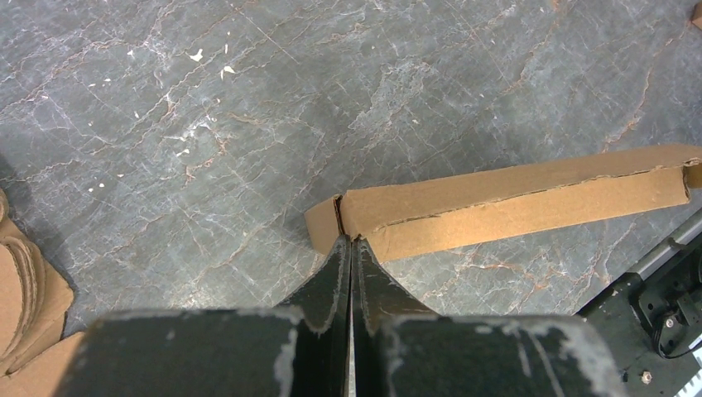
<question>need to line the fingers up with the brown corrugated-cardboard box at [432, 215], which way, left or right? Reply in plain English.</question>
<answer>The brown corrugated-cardboard box at [432, 215]? right.</answer>
